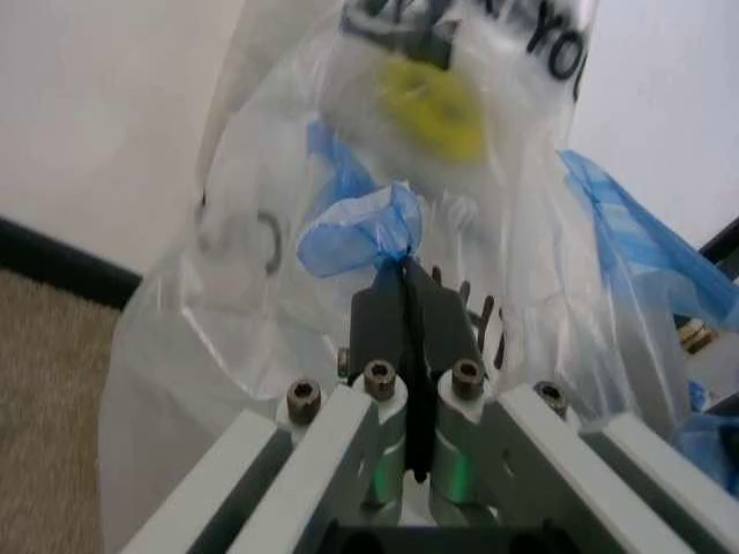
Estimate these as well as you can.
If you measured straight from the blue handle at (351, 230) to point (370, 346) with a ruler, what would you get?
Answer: 2.2 inches
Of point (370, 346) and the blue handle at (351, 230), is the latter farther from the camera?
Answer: yes
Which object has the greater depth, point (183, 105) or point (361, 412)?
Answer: point (183, 105)
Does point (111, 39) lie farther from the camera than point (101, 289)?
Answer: no
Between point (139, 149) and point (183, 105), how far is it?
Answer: 2.2 inches
